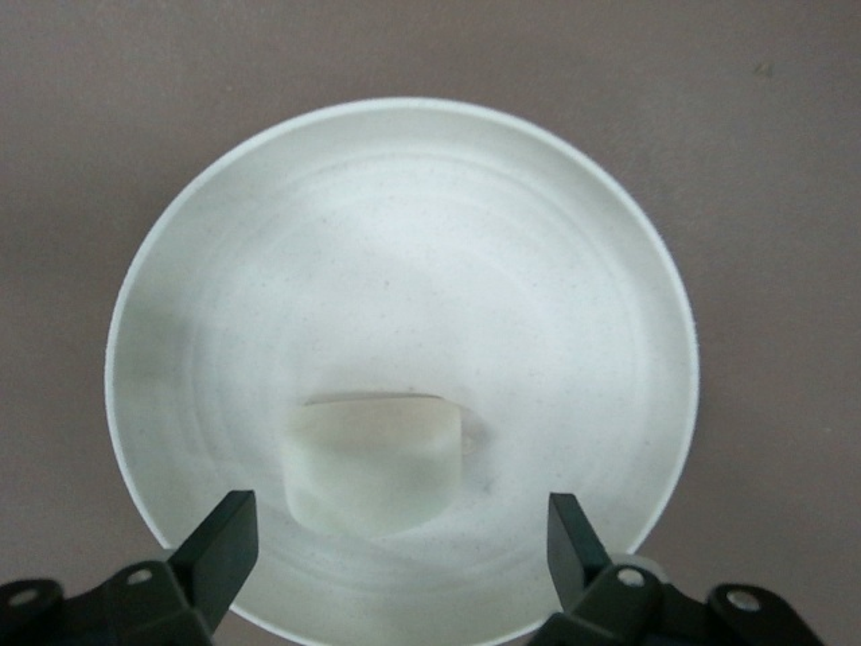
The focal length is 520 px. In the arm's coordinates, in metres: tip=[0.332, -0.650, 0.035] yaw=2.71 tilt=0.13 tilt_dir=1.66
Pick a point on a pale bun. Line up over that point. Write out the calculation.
Pale bun: at (374, 464)
Going straight down, the gripper lands at: (401, 486)
Gap right in the picture ≈ -0.010 m
Gap up in the picture ≈ 0.009 m
Picture right, in the arm's axes = (cos(yaw), sin(yaw)) = (cos(2.71), sin(2.71)) = (-0.908, 0.418)
Picture up, in the arm's axes = (-sin(yaw), cos(yaw)) = (-0.418, -0.908)
Move = gap right × picture right + gap up × picture up = -0.010 × (-0.908, 0.418) + 0.009 × (-0.418, -0.908) = (0.005, -0.012) m
Goal = tip + move = (0.332, -0.650) + (0.005, -0.012) = (0.337, -0.662) m
Distance to move = √(0.005² + (-0.012)²) = 0.013 m
Lined up before moving (within 0.02 m)? 0.013 < 0.02, so yes
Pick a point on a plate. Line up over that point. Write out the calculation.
Plate: at (404, 256)
Going straight down, the gripper lands at: (401, 486)
Gap right in the picture ≈ 0.004 m
Gap up in the picture ≈ 0.082 m
Picture right, in the arm's axes = (cos(yaw), sin(yaw)) = (cos(2.71), sin(2.71)) = (-0.908, 0.418)
Picture up, in the arm's axes = (-sin(yaw), cos(yaw)) = (-0.418, -0.908)
Move = gap right × picture right + gap up × picture up = 0.004 × (-0.908, 0.418) + 0.082 × (-0.418, -0.908) = (-0.038, -0.073) m
Goal = tip + move = (0.332, -0.650) + (-0.038, -0.073) = (0.294, -0.723) m
Distance to move = √((-0.038)² + (-0.073)²) = 0.082 m
Lined up before moving (within 0.02 m)? 0.082 ≥ 0.02, so no
